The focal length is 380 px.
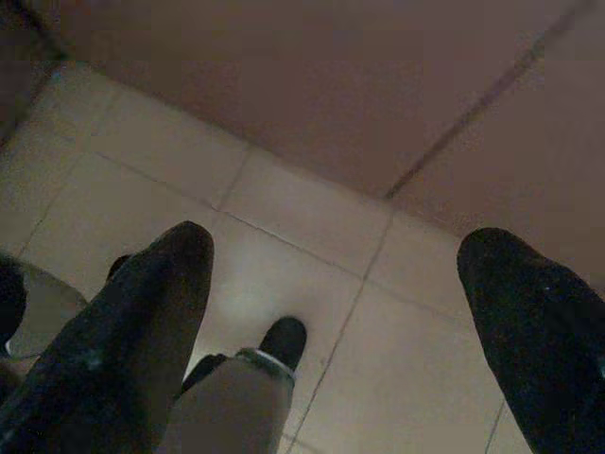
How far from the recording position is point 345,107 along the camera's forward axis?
0.422 m

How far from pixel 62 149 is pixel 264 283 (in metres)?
0.446

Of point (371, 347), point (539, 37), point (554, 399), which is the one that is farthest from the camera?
point (371, 347)

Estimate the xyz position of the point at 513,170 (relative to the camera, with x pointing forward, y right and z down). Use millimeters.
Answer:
(392, 221, -51)

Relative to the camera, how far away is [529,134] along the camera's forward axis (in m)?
0.332

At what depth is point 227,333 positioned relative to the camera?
64.5 centimetres

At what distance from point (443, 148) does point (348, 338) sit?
1.224 feet

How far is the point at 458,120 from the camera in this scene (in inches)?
14.10

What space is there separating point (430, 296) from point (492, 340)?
2.016 feet

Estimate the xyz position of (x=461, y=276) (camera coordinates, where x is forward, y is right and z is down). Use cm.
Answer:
(10.0, 4.3, 1.5)

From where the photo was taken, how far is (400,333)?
64.8 cm

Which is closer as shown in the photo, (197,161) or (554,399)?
(554,399)

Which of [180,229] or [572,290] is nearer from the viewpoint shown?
[572,290]

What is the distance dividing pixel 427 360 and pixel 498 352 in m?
0.623

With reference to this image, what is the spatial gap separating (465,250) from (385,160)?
414mm

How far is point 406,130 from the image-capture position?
0.411 metres

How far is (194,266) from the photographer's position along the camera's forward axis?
85mm

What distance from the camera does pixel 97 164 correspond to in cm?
69.1

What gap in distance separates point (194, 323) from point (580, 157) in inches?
14.53

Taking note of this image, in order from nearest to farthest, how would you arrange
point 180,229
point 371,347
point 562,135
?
point 180,229 → point 562,135 → point 371,347

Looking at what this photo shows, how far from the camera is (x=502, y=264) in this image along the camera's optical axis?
0.266 ft

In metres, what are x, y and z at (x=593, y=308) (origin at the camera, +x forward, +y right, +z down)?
(0.063, 0.049, 0.015)

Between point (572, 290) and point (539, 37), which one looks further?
point (539, 37)
